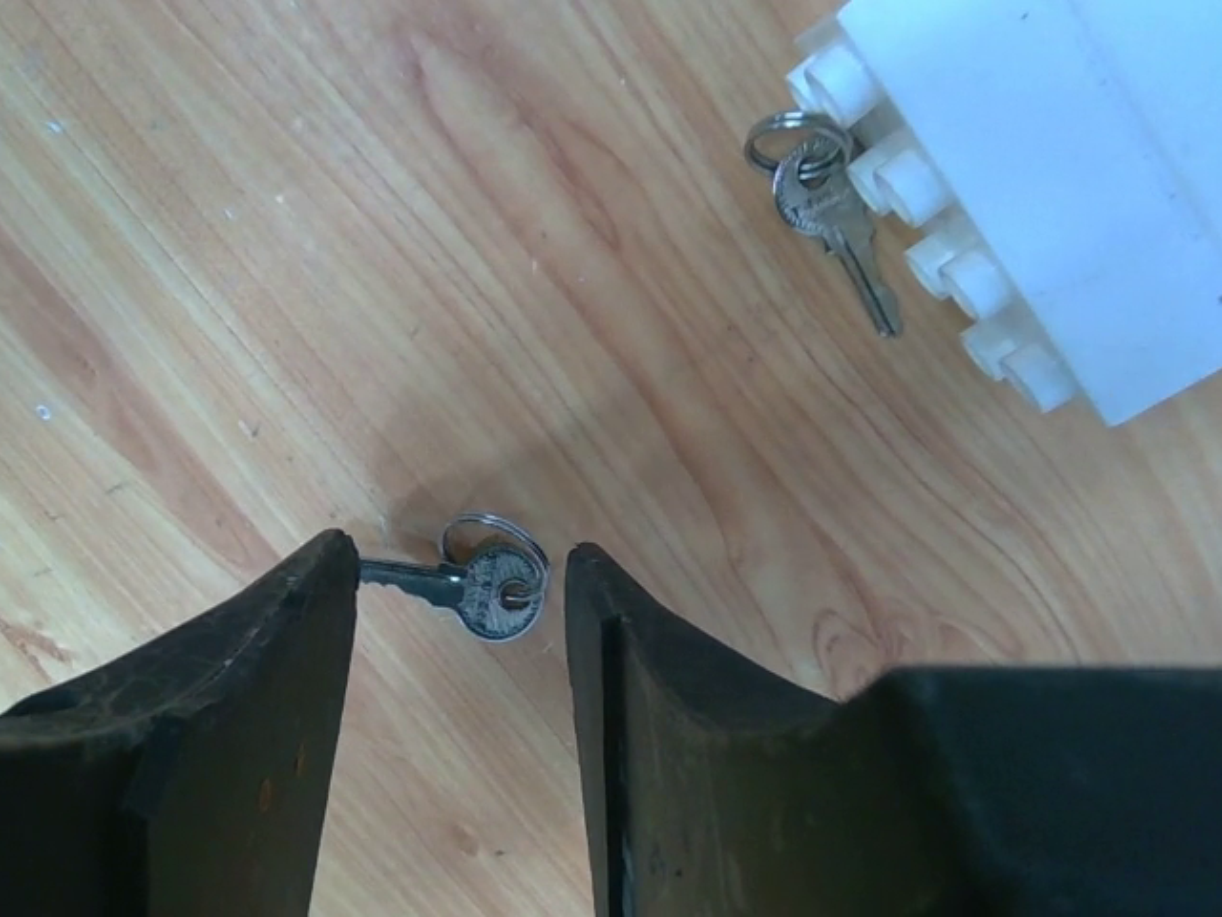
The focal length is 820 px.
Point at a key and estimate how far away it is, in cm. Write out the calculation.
Position in the image: (827, 214)
Edge pixels: (793, 151), (886, 337)
Apparent size = √((886 - 793)² + (337 - 151)²) = 208 px
Actual size ≈ 3.4 cm
Distance = focal length × actual size / apparent size = 820 × 3.4 / 208 = 13.4 cm
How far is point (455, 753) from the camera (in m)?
0.18
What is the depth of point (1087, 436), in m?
0.14
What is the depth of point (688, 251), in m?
0.14
